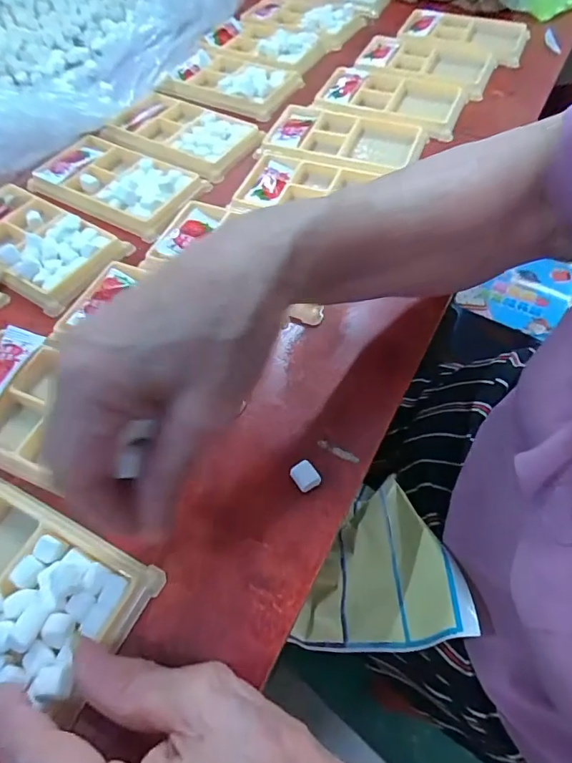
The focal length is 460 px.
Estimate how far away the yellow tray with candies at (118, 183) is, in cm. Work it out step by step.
Endpoints: (27, 183), (210, 186)
Real size: about 15.1 cm
Apparent size = sqrt((210 - 27)^2 + (186 - 183)^2) = 183 px
Depth = focal length * real size / apparent size = 460 * 15.1 / 183 = 38.0 cm
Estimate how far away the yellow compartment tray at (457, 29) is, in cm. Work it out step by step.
Endpoints: (407, 18), (524, 48)
Real size: about 13.3 cm
Apparent size = sqrt((524 - 407)^2 + (48 - 18)^2) = 121 px
Depth = focal length * real size / apparent size = 460 * 13.3 / 121 = 50.6 cm
